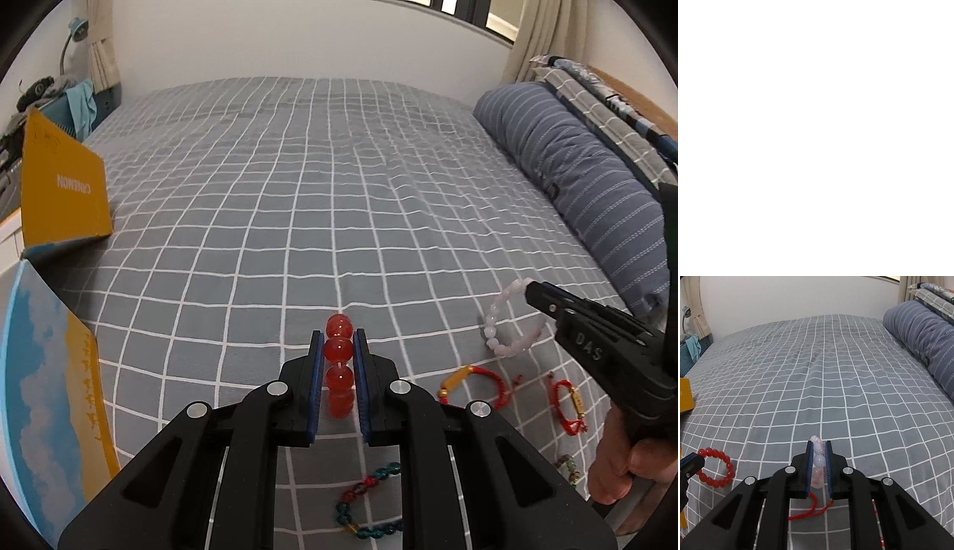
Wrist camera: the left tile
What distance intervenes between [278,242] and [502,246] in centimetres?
31.5

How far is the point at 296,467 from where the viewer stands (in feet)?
0.46

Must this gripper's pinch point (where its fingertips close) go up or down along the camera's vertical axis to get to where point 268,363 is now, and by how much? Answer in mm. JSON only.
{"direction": "down", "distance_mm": 31}

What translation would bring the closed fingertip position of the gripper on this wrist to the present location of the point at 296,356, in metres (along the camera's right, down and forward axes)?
(-0.031, 0.027, 0.065)

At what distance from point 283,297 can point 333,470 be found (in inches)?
6.00

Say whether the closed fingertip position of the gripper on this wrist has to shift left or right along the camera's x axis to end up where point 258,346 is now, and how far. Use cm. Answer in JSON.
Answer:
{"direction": "left", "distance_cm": 6.2}

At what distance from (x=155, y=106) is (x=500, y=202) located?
1.09m

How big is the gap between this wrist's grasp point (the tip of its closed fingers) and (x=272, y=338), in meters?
0.09

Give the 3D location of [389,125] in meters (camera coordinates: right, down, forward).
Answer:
(0.143, -0.419, 0.616)

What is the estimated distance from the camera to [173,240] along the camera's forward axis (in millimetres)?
264

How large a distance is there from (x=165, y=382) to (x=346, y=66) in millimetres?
1067

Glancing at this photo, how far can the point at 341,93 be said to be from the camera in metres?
0.69

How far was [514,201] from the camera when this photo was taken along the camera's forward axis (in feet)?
1.48

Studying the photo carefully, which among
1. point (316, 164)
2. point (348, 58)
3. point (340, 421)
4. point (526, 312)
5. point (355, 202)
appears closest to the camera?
point (340, 421)

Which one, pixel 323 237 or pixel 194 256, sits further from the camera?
pixel 323 237

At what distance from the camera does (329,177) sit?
0.39 m

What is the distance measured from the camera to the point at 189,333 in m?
0.20

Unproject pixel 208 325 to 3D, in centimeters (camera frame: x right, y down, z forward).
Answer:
(-11.1, 4.2, 20.3)

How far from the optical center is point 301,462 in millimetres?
143

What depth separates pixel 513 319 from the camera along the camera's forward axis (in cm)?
24.1

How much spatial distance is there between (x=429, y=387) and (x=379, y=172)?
364 mm

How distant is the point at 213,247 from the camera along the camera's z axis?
0.27 m

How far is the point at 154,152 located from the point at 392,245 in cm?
56.2

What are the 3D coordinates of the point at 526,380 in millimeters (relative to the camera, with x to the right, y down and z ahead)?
(189, 102, 194)

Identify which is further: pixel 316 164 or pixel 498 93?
pixel 498 93

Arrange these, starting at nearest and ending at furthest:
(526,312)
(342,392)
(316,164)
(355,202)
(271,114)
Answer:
(342,392) < (526,312) < (355,202) < (316,164) < (271,114)

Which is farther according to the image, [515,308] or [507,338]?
[515,308]
